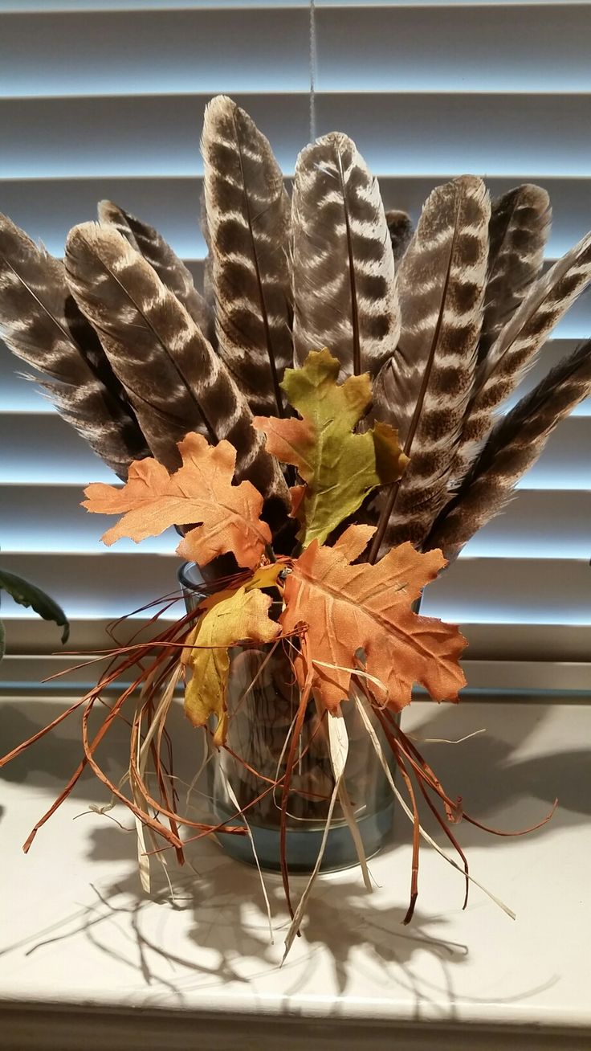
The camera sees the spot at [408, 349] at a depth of sixty-seven centimetres.
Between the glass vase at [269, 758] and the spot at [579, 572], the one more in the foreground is the glass vase at [269, 758].
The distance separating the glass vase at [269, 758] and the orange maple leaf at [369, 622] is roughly thirteen centimetres.
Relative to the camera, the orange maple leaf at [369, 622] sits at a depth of fifty-eight centimetres.
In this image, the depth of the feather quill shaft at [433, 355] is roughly sixty-five centimetres.
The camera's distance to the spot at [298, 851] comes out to sixty-eight centimetres.
